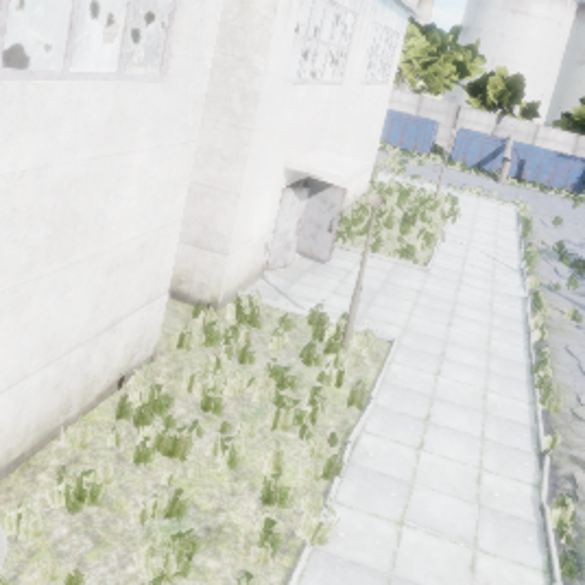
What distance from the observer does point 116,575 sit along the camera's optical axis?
8330 millimetres

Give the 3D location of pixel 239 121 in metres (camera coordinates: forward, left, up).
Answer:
(13.91, 1.02, 3.50)

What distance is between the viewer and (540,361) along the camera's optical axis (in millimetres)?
14985

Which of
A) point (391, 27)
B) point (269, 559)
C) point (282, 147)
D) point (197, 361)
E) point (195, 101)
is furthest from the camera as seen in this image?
point (391, 27)

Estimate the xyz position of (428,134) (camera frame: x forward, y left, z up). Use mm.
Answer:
(45542, -9360, 10819)

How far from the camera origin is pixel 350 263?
2037 centimetres

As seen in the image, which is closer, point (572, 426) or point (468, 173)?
point (572, 426)

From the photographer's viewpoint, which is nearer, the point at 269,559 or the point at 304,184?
the point at 269,559

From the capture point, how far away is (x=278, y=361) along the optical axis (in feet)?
45.0

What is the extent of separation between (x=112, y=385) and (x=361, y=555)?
4691 millimetres

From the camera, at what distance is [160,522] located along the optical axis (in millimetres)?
9171

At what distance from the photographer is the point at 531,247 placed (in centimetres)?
2534

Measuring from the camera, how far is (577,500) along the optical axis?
437 inches

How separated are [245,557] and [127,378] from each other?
417 cm

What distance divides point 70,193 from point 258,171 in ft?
22.4

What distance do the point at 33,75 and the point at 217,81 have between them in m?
6.86

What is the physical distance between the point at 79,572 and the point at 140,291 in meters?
4.47

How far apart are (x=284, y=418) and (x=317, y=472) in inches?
51.0

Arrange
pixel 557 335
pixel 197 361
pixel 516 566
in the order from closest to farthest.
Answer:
pixel 516 566 < pixel 197 361 < pixel 557 335

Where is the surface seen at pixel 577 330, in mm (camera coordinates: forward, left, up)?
(18694, -7879, -1002)

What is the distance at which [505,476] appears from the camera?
1137 centimetres

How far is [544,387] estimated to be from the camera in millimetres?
14337

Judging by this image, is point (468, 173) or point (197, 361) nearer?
point (197, 361)
